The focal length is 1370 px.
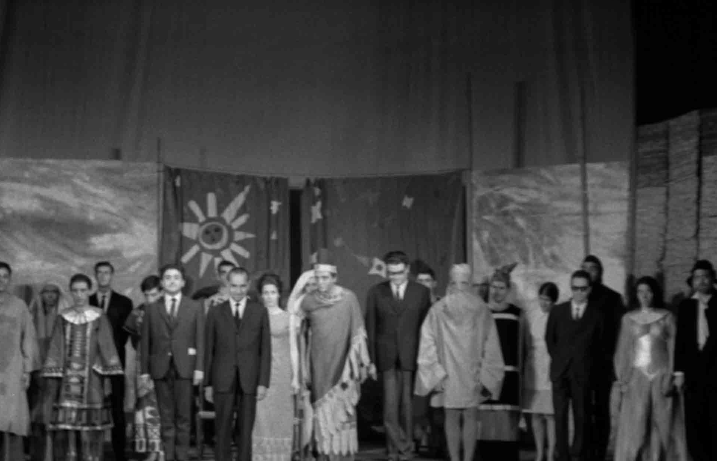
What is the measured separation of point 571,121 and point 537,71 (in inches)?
19.7

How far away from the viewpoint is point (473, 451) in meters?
9.21

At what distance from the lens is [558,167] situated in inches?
438

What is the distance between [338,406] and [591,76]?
3741 millimetres

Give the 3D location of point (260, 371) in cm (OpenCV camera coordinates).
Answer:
(-58, 85, 820)

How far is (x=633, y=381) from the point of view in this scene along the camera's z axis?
8895mm

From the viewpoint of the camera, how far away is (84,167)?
10916 millimetres

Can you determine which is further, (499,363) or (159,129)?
(159,129)

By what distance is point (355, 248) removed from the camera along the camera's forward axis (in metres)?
11.2

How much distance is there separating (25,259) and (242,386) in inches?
130

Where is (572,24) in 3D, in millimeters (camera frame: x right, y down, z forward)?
(1753, -1689, 11349)

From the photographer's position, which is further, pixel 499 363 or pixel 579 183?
pixel 579 183

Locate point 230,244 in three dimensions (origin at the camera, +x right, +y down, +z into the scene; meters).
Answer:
(-1.04, 0.12, 11.04)

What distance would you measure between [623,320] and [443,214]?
8.22ft

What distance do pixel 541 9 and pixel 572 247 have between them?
2.00 m

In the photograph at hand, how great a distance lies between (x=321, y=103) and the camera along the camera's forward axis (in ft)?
38.0

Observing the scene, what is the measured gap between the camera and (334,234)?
1120 centimetres

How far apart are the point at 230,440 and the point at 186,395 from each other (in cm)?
106

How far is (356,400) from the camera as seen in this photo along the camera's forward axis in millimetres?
9385

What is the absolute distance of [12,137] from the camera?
11.2 m

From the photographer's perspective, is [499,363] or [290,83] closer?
[499,363]
